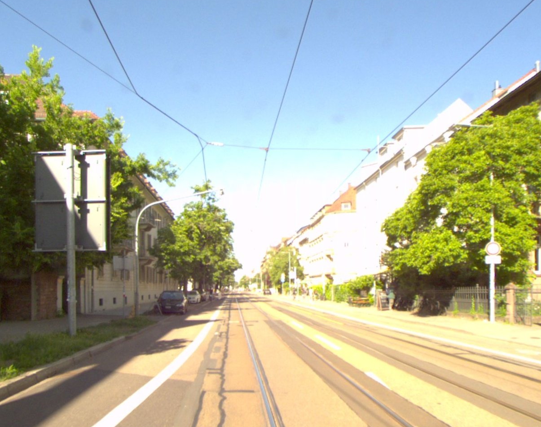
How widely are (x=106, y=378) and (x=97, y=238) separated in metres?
6.22

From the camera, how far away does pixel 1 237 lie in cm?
1664

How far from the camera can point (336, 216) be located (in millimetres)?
77048

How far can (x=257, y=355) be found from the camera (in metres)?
9.70

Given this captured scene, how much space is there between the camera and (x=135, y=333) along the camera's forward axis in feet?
47.9

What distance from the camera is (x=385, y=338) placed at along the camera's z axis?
44.8ft

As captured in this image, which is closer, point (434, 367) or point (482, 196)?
point (434, 367)

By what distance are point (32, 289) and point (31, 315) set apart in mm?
1142

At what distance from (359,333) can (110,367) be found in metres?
9.46

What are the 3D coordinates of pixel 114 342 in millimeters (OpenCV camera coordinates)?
(-4840, 3942, 11986)

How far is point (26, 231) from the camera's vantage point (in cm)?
1551

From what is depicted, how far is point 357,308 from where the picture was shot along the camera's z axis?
3386 cm

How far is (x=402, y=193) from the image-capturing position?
43.6 m

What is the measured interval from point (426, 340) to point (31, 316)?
53.7 feet

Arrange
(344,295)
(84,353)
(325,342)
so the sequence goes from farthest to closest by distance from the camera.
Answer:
(344,295) > (325,342) > (84,353)

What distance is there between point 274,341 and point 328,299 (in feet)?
124

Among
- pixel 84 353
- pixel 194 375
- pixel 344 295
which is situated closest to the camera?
pixel 194 375

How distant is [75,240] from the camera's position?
12.8 metres

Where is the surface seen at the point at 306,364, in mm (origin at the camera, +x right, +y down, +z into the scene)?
(797, 3376, 8699)

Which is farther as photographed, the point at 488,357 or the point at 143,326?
the point at 143,326

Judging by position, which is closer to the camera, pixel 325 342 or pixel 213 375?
pixel 213 375

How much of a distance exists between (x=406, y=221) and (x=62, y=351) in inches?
702

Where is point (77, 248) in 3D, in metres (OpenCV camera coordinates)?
(-6.08, 1.13, 12.66)
